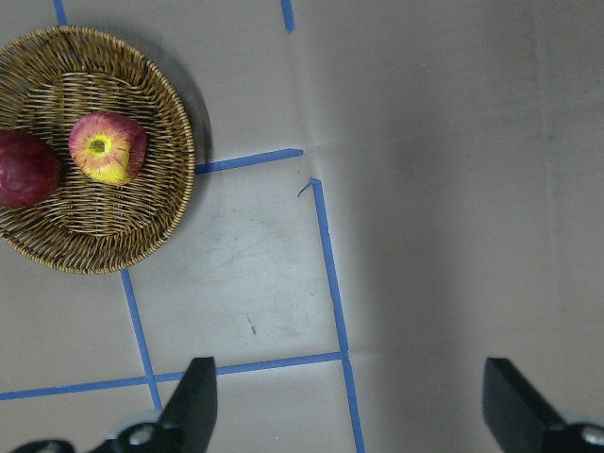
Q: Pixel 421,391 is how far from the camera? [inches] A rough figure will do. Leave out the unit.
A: 20
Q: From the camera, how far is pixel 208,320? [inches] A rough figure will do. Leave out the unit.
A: 20
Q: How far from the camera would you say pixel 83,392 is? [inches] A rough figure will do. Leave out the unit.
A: 21
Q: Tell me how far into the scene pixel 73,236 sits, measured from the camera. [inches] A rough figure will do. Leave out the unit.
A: 19
